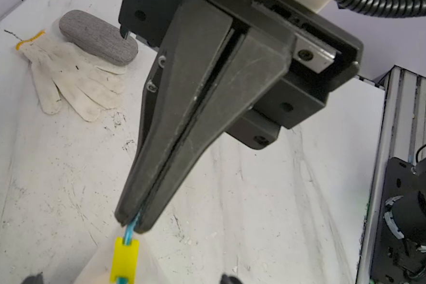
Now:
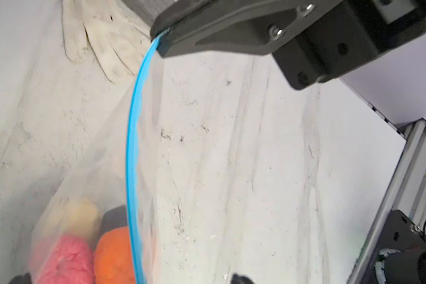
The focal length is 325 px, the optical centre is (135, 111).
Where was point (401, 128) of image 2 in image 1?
[379, 81]
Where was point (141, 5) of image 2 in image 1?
[100, 47]
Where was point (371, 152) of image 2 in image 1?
[352, 111]
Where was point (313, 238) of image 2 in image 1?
[314, 208]
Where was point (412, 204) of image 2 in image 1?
[409, 148]
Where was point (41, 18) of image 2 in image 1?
[15, 87]
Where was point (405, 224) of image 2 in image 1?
[404, 169]
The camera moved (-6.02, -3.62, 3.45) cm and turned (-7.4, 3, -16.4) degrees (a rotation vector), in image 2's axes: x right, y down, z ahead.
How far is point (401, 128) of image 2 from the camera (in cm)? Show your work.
Same point in image 1: (379, 81)
Lens distortion: small
With the camera's turn undone = (379, 81) rotated by (7.4, -3, 16.4) degrees = (359, 107)
Shift in x = 359 - 401 = -42 px
Pixels from centre = 359 - 135 = 224 px
Depth = (focal length * move right - pixels from centre * move ahead) / shift = (325 * (-6.02) - 224 * 3.45) / (-42) = (-1956.5 - 772.8) / (-42) = -2729.3 / (-42) = 65.0 cm
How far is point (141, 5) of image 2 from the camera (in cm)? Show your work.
Same point in image 1: (100, 47)
Lens distortion: small, but non-square pixels can throw off triangulation
Depth ≈ 52.9 cm
